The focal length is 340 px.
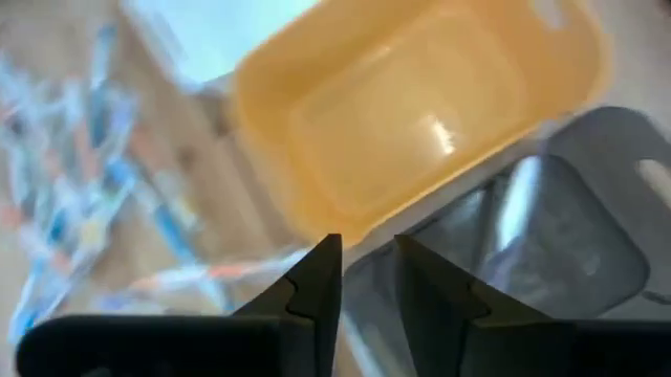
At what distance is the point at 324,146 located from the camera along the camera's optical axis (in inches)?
11.38

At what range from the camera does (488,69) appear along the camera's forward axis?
26.4cm

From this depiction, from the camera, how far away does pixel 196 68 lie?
0.265 meters

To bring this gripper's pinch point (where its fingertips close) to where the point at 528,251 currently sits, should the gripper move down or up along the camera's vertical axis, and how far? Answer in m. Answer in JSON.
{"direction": "down", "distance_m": 0.028}

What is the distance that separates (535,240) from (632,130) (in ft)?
0.311

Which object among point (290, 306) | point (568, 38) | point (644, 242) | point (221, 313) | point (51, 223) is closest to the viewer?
point (290, 306)

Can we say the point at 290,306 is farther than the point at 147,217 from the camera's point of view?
No

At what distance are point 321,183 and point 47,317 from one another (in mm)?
306

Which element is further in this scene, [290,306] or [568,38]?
[568,38]

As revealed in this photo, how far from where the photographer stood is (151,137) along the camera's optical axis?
32.9 centimetres

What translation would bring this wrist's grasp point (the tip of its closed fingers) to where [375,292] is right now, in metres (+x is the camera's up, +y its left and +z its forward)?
(-0.065, -0.022, 0.168)

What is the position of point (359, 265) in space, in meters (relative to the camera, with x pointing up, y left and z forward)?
(-0.062, -0.019, 0.281)

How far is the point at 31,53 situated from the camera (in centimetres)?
37.0

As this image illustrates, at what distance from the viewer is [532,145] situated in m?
0.216

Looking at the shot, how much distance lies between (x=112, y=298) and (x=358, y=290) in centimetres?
24.3

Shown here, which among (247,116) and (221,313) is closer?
(247,116)

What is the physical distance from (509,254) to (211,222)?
0.802 ft

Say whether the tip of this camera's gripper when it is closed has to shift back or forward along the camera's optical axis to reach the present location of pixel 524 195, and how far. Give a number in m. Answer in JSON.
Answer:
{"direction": "forward", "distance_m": 0.093}

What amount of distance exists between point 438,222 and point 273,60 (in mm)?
173

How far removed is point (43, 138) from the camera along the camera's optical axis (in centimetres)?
35.7

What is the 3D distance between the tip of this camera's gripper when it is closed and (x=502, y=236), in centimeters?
14.1

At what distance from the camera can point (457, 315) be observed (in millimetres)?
61

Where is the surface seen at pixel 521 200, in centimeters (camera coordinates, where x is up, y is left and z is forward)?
(-0.6, -11.1, 20.4)

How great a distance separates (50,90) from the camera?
361mm

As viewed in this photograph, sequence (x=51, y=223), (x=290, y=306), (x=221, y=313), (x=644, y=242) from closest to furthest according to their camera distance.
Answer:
(x=290, y=306) < (x=644, y=242) < (x=221, y=313) < (x=51, y=223)

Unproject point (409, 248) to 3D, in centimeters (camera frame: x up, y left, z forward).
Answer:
(-1.6, -2.0, 9.3)

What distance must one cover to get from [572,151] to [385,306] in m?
0.181
